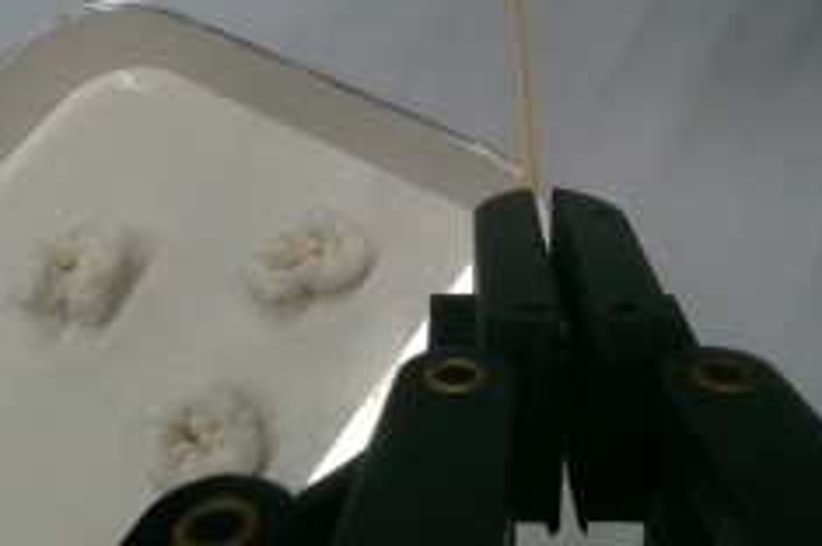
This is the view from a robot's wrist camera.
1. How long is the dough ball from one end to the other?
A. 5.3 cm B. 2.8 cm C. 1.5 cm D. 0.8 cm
B
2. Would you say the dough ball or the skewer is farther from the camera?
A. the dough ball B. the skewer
B
